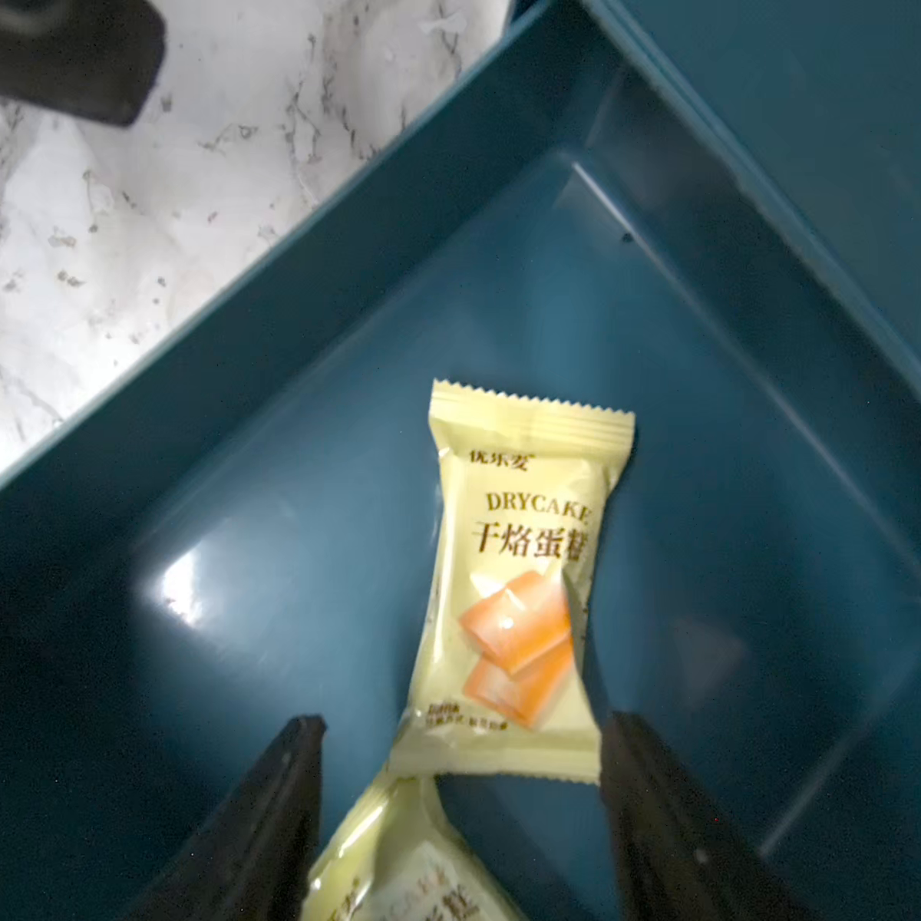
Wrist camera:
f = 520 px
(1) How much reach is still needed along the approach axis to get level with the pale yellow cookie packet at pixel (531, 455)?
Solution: 5.8 cm
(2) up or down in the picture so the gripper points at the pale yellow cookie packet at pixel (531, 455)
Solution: up
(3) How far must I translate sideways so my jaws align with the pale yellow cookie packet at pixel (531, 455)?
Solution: right: 2.0 cm
